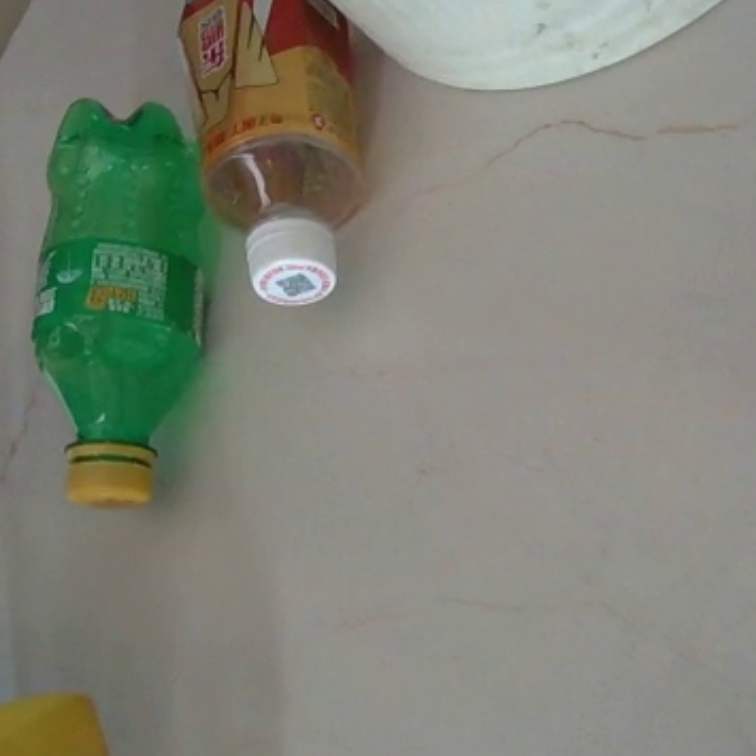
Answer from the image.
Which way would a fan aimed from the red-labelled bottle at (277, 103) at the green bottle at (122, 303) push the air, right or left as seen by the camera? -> left
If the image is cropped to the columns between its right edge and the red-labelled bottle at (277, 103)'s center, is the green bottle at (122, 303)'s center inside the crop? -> no
